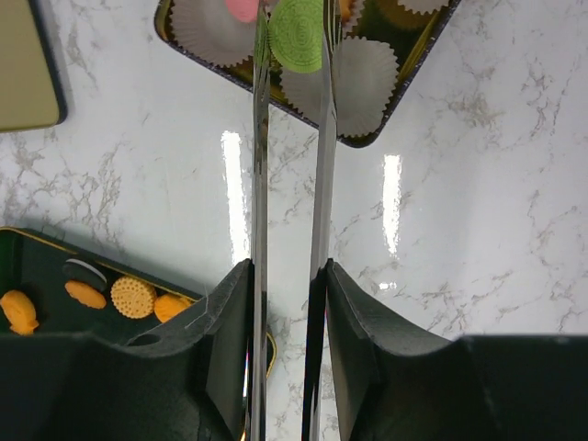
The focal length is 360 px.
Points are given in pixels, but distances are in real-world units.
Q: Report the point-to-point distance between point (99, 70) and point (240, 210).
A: 6.8 inches.
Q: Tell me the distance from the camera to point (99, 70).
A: 12.3 inches.
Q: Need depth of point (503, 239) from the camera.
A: 11.7 inches.
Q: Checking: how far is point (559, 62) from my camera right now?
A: 10.0 inches.
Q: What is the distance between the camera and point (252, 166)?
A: 12.0 inches.
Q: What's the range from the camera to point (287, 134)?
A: 11.9 inches.
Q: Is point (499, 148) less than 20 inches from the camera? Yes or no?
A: Yes.
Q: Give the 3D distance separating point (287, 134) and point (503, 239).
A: 7.9 inches.
